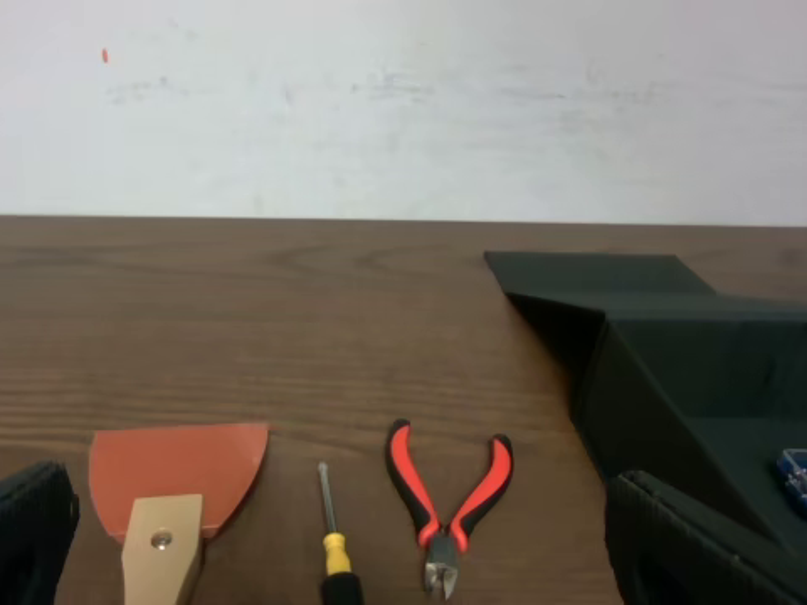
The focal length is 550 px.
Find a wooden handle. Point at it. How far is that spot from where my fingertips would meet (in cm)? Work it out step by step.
Where the fingertips would meet: pixel (339, 496), depth: about 9.5 cm
Wooden handle: pixel (162, 543), depth: about 25.7 cm
Forward = object depth - fingertip depth = 25.7 - 9.5 = 16.2 cm
Right of the fingertips: about -8.5 cm
Down from the fingertips: about 8.0 cm
Distance = sqrt(forward^2 + right^2 + down^2) = sqrt(16.2^2 + (-8.5)^2 + 8.0^2) = 20.0 cm
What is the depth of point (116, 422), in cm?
34.2
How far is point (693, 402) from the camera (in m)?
0.35
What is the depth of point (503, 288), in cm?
49.8
